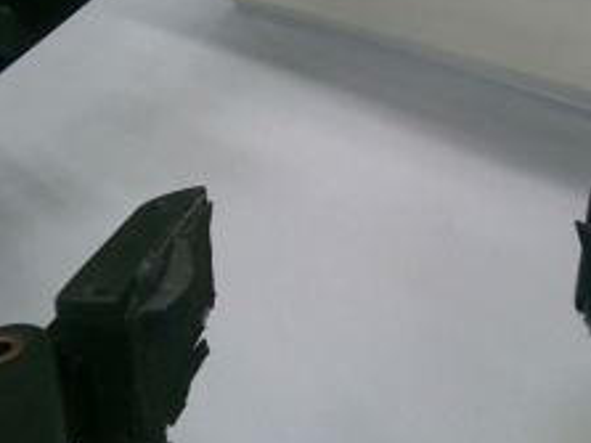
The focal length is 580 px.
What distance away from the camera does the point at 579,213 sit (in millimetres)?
250

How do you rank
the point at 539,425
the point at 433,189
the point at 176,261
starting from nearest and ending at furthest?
the point at 176,261 < the point at 539,425 < the point at 433,189

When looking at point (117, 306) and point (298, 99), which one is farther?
point (298, 99)

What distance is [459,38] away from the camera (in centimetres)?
31.9

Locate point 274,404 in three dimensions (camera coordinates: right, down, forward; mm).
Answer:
(-9, 81, 261)

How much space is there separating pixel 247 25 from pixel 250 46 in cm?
2.8

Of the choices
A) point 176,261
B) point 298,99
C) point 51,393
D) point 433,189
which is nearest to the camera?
point 51,393

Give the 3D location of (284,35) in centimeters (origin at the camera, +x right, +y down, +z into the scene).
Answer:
(-0.7, -13.4, 41.3)

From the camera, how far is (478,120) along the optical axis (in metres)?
0.302

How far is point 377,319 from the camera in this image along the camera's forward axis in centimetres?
26.4

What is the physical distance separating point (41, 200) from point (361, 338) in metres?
0.264

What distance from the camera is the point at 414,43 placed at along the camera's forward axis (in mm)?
334

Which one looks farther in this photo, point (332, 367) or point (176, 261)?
point (332, 367)

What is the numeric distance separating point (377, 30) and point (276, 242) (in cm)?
15.0

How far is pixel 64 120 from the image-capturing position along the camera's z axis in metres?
0.459

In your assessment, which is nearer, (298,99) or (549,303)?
(549,303)

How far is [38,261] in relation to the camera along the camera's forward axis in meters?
0.380

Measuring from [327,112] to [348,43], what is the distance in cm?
6.1

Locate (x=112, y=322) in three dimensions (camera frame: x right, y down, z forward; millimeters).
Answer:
(-21, 12, 70)

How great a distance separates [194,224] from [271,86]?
0.306 m

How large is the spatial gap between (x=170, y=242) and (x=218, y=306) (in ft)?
0.728

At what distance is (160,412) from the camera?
79mm

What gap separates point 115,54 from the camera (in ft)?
1.601
